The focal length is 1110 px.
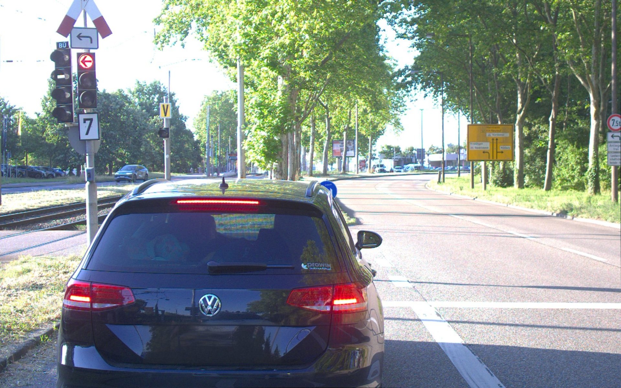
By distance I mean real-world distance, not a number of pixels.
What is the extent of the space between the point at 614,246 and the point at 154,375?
19067mm

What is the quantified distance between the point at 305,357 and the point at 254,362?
0.26 m

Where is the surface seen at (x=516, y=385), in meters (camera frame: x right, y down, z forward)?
(1.49, 1.40, 7.95)

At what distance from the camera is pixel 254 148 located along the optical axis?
41546mm

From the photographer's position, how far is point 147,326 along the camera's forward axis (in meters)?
5.39

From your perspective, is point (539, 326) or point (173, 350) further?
point (539, 326)

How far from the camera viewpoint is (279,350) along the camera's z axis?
5.44 meters

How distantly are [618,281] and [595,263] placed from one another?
119 inches

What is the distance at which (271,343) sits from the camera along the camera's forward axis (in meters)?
5.41

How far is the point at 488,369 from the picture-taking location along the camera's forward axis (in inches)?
337

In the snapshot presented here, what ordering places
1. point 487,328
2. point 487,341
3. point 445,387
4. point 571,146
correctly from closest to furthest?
1. point 445,387
2. point 487,341
3. point 487,328
4. point 571,146

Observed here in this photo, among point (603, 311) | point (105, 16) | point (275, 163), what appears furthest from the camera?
point (275, 163)

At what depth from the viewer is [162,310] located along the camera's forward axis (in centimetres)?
541

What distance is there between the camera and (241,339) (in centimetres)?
545

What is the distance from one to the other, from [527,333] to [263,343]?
5.46 meters

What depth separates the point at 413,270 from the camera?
16.7 m

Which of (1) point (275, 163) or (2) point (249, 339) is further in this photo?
(1) point (275, 163)

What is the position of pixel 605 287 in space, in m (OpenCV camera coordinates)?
(3.93, 1.28, 14.67)

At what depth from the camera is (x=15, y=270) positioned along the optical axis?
1534 centimetres

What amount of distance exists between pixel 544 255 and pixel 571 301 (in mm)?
7299

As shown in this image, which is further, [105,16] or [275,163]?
[275,163]

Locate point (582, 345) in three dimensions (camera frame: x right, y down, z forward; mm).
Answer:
(2425, 1363, 9800)

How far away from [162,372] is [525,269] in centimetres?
1253
